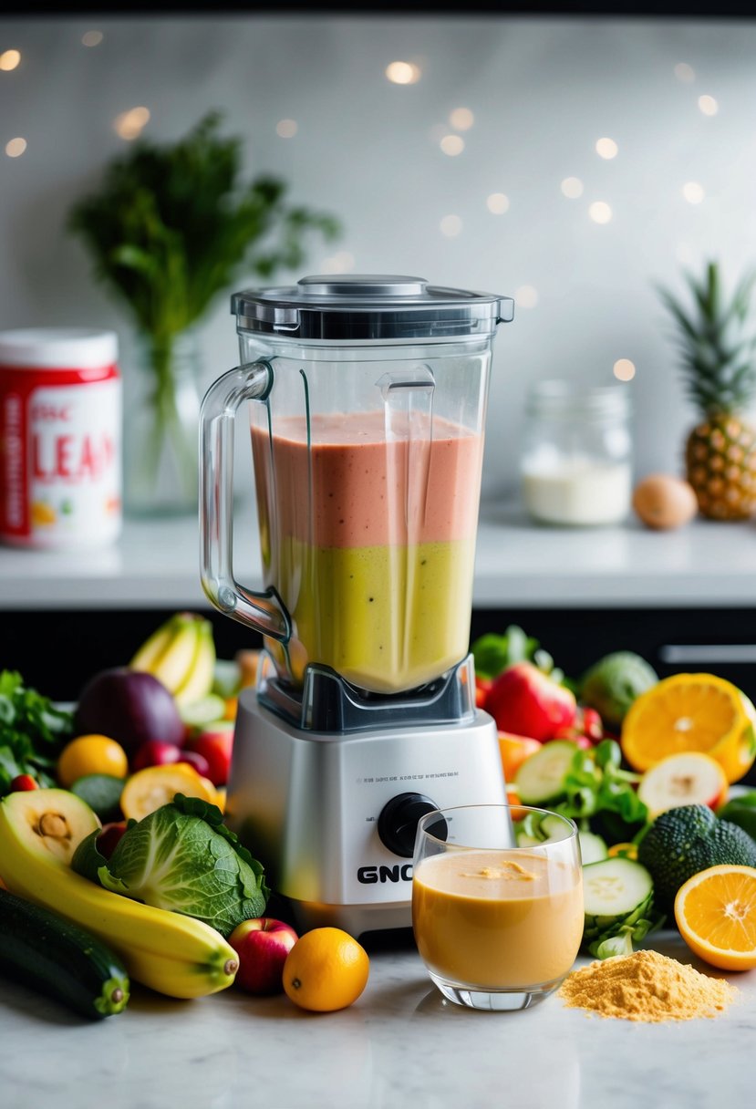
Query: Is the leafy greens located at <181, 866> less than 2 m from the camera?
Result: Yes
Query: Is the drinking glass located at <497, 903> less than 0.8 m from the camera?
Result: No
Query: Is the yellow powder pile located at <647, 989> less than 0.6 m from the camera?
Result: No
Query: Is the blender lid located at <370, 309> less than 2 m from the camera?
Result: Yes
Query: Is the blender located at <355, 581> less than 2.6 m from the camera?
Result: Yes
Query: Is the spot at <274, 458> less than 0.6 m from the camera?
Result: No
